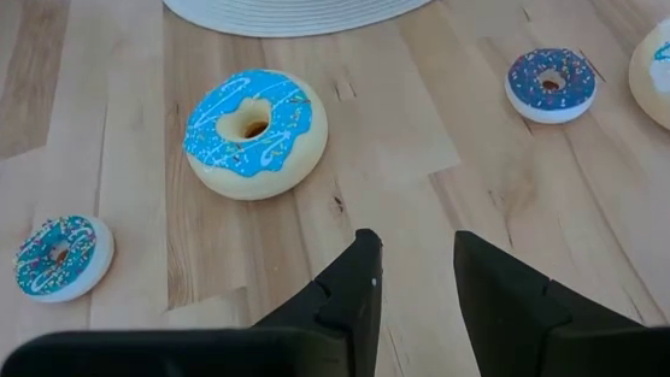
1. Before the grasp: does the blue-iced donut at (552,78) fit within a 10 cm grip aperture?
yes
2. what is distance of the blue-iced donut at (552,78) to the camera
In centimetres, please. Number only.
22.3
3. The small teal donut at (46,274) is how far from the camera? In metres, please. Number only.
0.205
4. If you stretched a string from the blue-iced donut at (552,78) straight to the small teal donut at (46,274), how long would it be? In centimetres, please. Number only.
29.5
